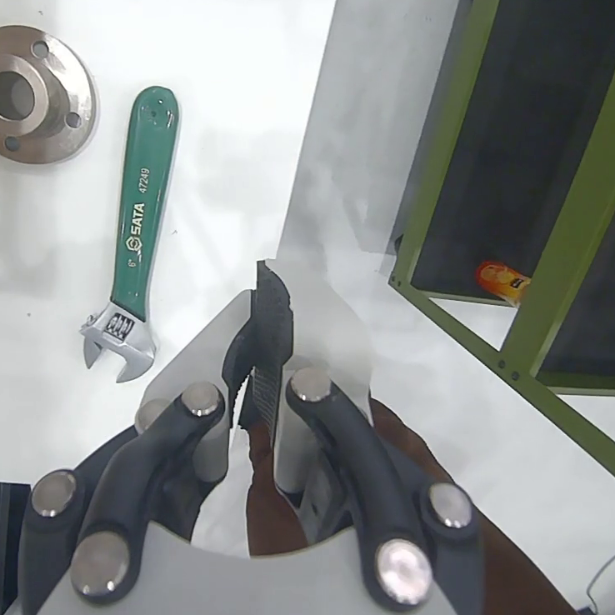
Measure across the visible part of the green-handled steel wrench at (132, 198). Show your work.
Real size ≈ 13.5 cm
Endpoints: (116, 354), (144, 89)
Size in the image = √((144 − 116)² + (354 − 89)²) = 266 px
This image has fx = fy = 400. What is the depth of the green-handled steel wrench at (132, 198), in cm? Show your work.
Distance = focal length × real size / size in the image = 400 × 13.5 / 266 = 20.3 cm
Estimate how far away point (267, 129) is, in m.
0.195
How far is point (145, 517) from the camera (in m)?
0.066
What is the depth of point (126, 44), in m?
0.173
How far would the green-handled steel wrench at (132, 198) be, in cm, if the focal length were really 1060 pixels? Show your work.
Distance = focal length × real size / size in the image = 1060 × 13.5 / 266 = 53.8 cm
